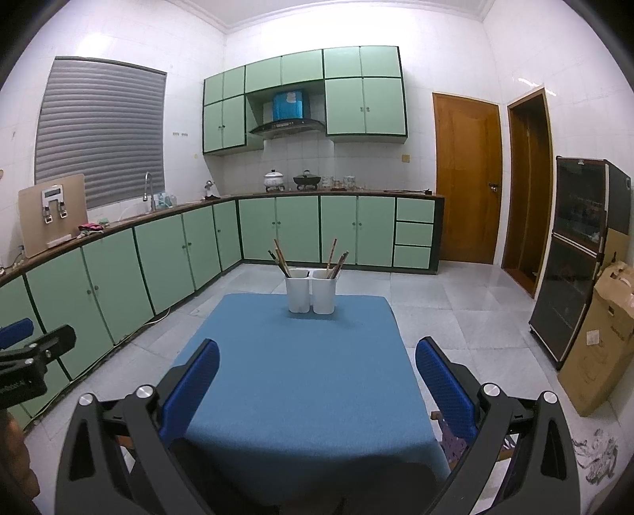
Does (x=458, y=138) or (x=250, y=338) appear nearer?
(x=250, y=338)

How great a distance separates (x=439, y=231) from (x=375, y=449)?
7.190ft

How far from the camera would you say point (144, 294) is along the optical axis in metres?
1.421

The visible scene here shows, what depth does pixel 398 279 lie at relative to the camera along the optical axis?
2.199 metres

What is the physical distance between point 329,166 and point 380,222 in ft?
3.204

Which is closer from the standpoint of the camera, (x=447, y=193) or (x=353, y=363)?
(x=353, y=363)

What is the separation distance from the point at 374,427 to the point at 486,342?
1319mm

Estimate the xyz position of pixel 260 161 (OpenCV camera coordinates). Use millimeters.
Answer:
(-716, -1370, 2824)

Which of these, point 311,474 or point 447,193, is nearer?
point 311,474

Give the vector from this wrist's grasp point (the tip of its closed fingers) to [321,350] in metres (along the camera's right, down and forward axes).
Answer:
(0.008, 0.164, 0.453)

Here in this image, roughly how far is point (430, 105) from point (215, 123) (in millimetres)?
2519

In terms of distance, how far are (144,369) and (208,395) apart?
105.4 centimetres

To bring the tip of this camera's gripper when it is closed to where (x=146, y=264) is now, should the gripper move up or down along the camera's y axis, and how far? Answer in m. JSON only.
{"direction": "up", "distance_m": 0.075}

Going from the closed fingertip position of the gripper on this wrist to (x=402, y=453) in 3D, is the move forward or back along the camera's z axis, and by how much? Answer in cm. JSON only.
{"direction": "forward", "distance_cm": 17.8}

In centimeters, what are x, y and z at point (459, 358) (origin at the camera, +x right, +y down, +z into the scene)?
(80.6, 50.5, 114.6)

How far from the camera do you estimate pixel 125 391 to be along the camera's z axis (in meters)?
0.879

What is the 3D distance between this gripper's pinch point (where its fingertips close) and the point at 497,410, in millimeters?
96

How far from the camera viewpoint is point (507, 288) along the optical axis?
6.231 ft

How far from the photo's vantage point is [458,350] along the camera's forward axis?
1.206m

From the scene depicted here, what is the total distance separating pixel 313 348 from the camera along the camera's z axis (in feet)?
1.946

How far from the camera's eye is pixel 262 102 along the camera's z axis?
8.146 ft

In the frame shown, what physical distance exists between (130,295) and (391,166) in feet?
9.102

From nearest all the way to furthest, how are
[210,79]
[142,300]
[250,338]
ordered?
[250,338], [142,300], [210,79]

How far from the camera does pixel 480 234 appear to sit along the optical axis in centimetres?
247.5

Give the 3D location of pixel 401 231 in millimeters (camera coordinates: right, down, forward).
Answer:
(801, -365, 2215)

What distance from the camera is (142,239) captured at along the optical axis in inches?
54.16

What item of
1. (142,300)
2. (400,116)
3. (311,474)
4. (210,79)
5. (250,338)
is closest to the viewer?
(311,474)
